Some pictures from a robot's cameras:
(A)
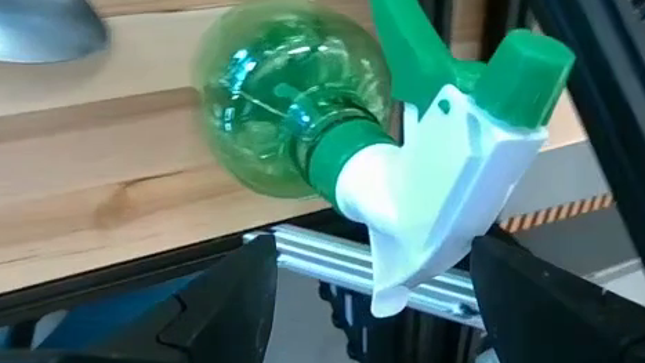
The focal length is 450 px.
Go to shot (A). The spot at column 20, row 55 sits 20 centimetres from the camera.
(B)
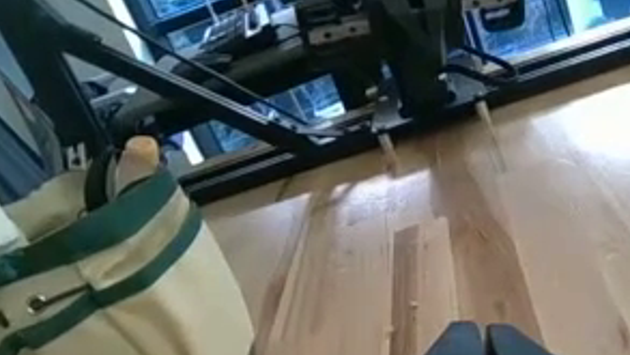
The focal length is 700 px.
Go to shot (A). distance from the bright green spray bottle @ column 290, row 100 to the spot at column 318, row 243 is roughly 12 centimetres
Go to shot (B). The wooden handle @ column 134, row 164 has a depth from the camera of 40 centimetres.
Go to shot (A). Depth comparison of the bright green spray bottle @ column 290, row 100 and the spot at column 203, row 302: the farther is the bright green spray bottle @ column 290, row 100.
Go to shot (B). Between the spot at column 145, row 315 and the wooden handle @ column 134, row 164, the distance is 8 centimetres.
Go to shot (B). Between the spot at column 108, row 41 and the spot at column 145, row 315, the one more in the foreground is the spot at column 145, row 315.
